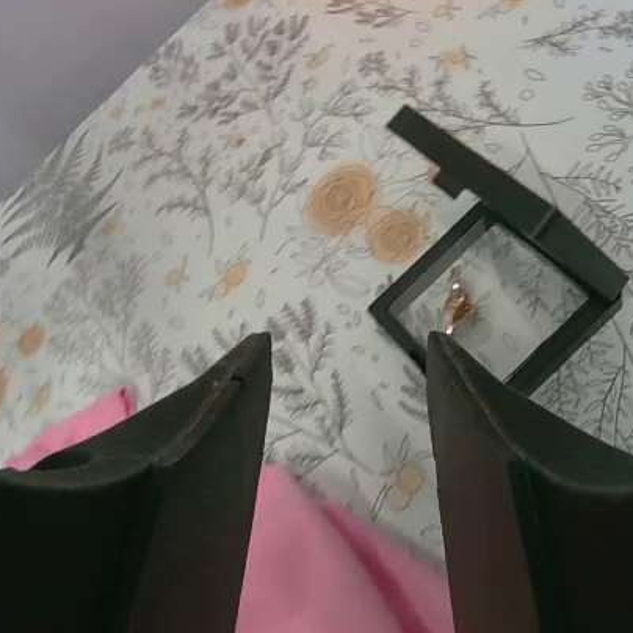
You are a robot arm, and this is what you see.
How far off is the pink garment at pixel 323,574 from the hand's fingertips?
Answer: ~0.095 m
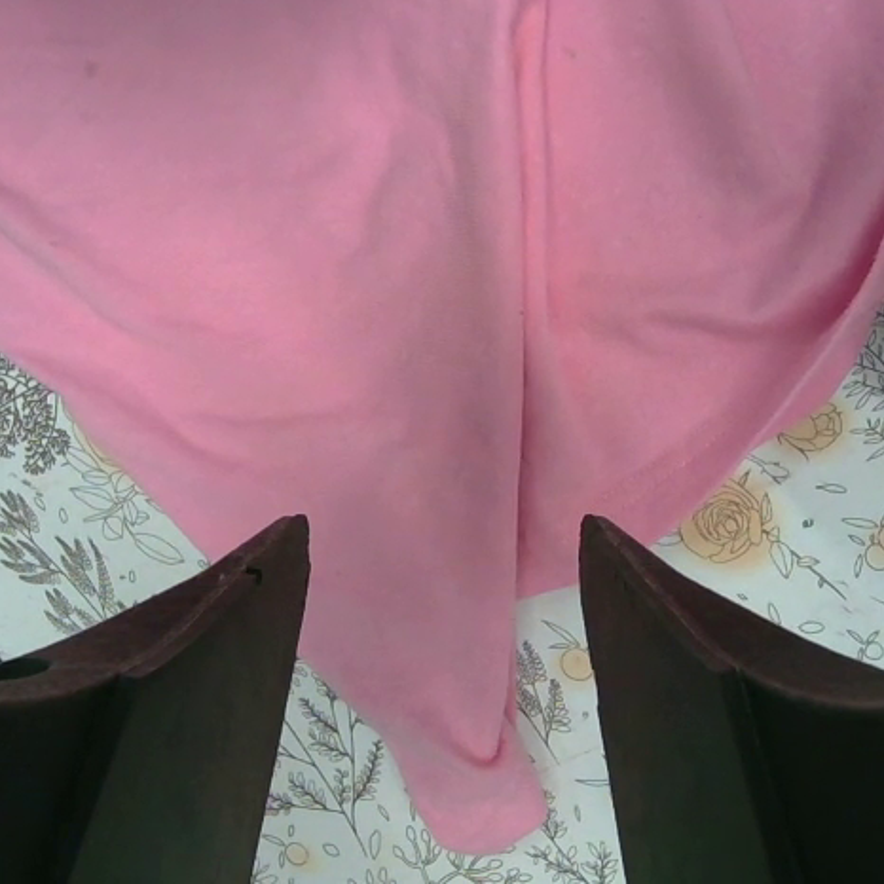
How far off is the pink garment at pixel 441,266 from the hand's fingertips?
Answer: ~0.109 m
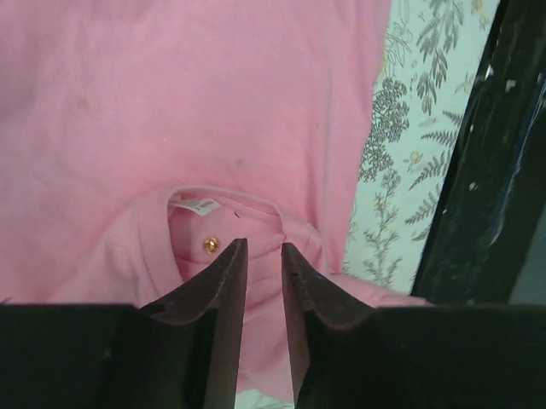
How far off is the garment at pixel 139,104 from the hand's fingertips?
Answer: ~0.126 m
